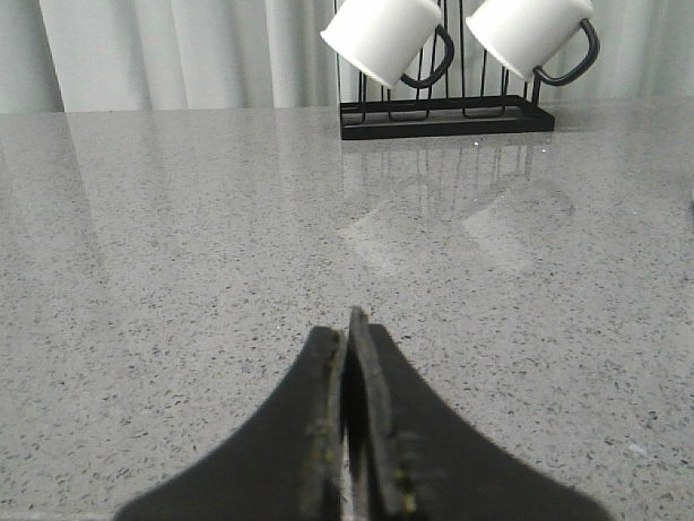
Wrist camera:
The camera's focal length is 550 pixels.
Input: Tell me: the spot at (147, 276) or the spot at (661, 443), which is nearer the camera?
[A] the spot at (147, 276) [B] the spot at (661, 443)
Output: B
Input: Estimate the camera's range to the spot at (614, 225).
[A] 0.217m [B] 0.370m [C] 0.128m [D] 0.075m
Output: B
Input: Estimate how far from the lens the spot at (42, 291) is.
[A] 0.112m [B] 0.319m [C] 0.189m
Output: B
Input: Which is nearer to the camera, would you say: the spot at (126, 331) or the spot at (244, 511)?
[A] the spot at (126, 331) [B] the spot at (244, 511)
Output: B
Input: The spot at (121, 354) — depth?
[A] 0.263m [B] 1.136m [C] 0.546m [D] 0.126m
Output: A
